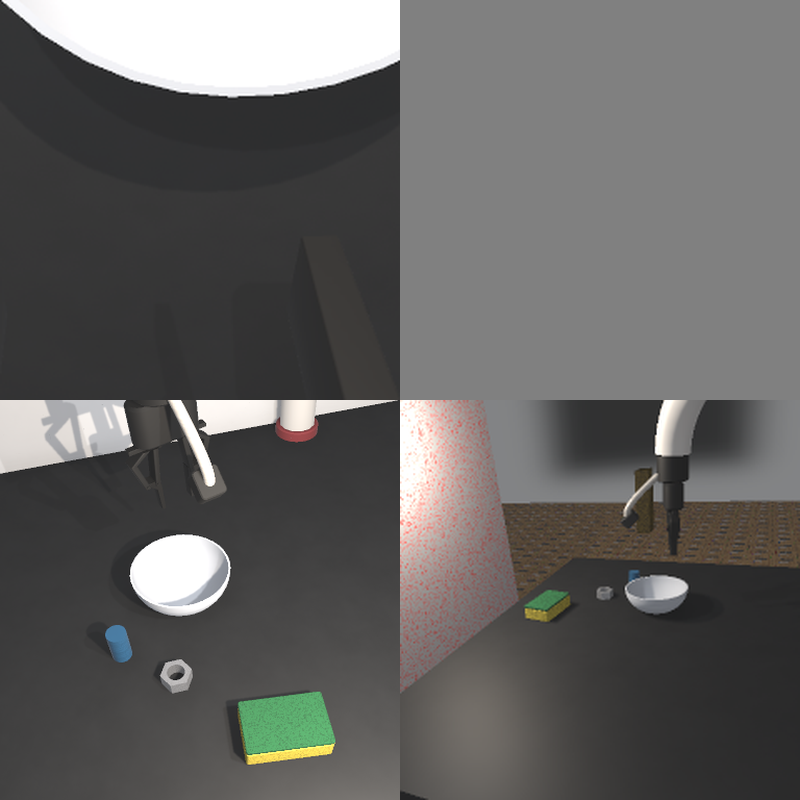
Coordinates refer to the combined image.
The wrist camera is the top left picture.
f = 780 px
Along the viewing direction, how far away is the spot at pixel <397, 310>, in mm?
368
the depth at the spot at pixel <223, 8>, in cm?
22.0
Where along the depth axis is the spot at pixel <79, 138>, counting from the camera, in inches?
11.3
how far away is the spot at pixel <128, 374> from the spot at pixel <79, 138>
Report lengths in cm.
15.3
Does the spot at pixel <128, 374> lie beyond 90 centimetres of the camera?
no
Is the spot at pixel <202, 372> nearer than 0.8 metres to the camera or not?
yes
